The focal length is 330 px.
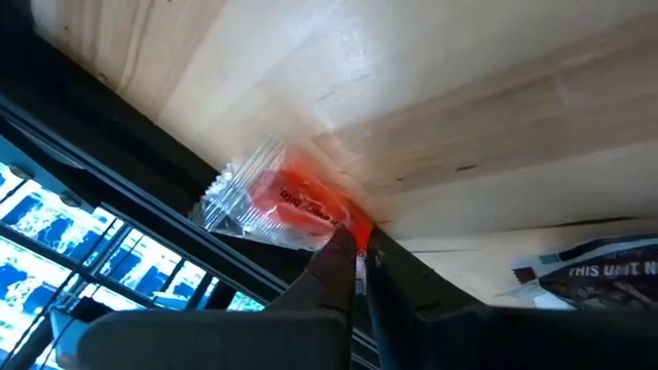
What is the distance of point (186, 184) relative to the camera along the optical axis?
0.374 ft

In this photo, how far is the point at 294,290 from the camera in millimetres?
66

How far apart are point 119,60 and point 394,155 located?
0.250 ft

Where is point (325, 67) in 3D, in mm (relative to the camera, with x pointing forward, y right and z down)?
(63, -1, -23)

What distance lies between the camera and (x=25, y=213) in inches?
75.95

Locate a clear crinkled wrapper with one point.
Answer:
(269, 198)

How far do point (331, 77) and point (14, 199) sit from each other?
300.7 cm

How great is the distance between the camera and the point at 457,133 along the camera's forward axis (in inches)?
2.47

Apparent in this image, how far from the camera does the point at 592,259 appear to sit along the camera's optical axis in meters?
0.063

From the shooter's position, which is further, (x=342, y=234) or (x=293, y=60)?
(x=342, y=234)

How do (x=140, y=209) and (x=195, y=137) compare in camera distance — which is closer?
(x=195, y=137)

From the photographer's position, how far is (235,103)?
8.2 centimetres

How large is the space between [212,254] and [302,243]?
73 millimetres

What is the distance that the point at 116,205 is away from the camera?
5.81 inches

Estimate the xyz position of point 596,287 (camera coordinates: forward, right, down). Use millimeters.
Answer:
(63, 51, 19)

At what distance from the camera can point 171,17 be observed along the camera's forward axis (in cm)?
6.8

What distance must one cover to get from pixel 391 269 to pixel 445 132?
0.033 meters

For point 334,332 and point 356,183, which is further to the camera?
point 356,183
